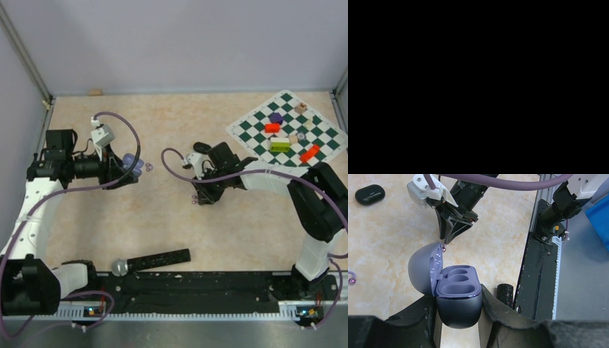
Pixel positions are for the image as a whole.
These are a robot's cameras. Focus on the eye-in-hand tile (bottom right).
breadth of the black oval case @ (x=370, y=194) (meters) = 0.041
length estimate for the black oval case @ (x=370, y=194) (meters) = 0.066
